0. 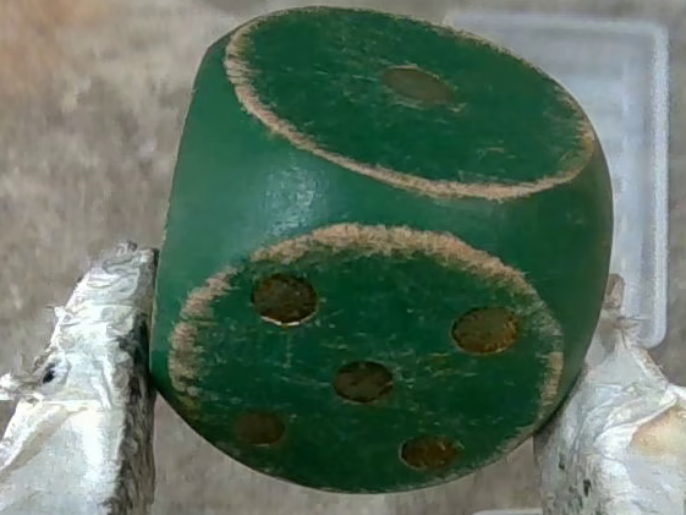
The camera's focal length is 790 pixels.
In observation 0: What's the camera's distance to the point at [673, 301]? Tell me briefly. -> I'd say 64.5 centimetres.
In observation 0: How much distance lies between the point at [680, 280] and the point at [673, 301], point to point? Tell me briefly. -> Looks like 1.8 centimetres.
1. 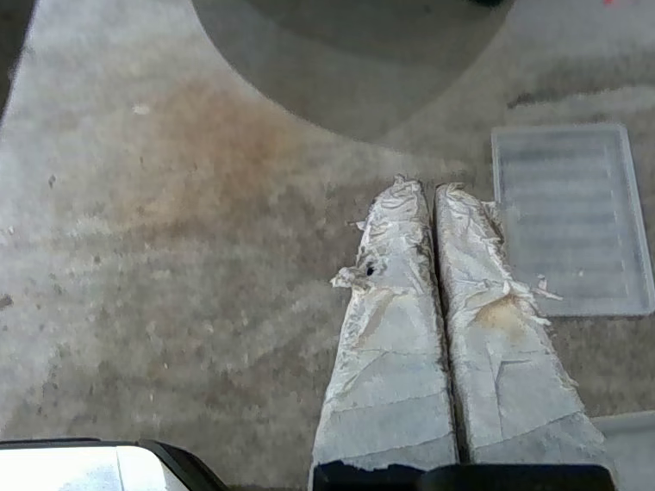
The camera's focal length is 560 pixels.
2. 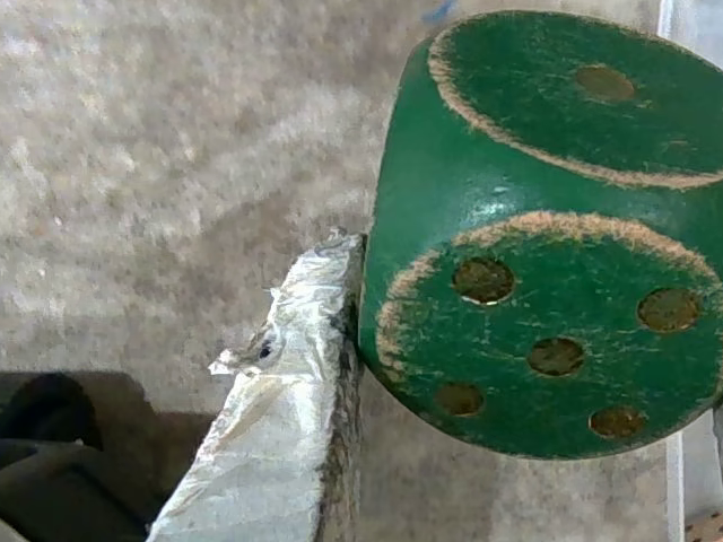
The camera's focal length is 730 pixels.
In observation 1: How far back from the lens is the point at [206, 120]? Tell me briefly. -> I'd say 87.4 centimetres.
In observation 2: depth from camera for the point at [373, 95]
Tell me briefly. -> 52.8 centimetres, roughly.
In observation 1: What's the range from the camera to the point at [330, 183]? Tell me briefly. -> The camera is 78.8 centimetres from the point at [330, 183].
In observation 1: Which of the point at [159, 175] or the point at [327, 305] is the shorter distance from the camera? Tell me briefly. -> I'd say the point at [327, 305].
